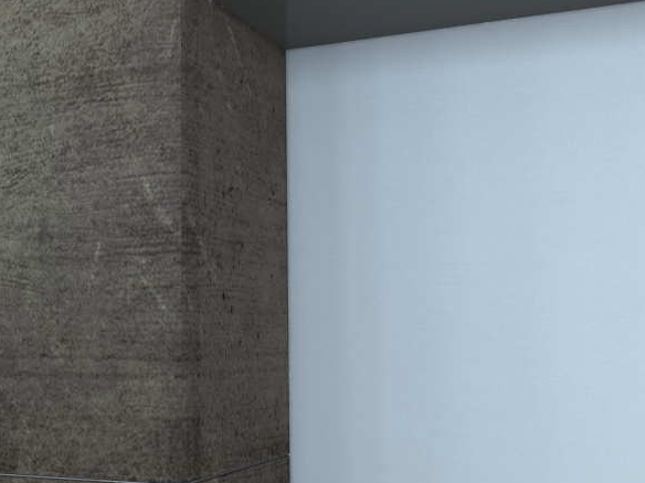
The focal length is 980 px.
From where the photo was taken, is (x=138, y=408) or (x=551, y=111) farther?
(x=551, y=111)

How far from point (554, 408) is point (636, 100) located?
0.51 metres

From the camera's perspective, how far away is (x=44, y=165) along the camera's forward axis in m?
1.50

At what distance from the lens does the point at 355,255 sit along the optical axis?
5.70 ft

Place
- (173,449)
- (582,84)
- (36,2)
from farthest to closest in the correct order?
1. (582,84)
2. (36,2)
3. (173,449)

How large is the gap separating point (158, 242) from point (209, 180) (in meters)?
0.14

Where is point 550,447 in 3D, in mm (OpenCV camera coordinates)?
(365, 332, 1597)

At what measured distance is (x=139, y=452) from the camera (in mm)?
1396

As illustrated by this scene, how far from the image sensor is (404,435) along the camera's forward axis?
1680 mm

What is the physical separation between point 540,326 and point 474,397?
16 centimetres

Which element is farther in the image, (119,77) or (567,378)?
(567,378)

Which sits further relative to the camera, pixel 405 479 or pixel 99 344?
pixel 405 479

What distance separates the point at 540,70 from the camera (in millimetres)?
1657

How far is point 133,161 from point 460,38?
0.62m

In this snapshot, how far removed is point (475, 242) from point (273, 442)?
0.49 meters

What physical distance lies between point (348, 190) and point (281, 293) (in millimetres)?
220

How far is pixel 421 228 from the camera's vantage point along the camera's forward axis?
5.58 feet

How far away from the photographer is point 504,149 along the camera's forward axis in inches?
65.6

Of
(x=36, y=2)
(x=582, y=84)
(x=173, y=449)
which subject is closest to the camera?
(x=173, y=449)

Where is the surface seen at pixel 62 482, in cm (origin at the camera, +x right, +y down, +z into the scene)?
(-39, 36, 144)

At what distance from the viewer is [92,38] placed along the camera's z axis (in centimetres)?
149

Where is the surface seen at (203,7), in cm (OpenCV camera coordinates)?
(-18, -36, 150)

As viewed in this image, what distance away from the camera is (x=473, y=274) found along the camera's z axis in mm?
1665
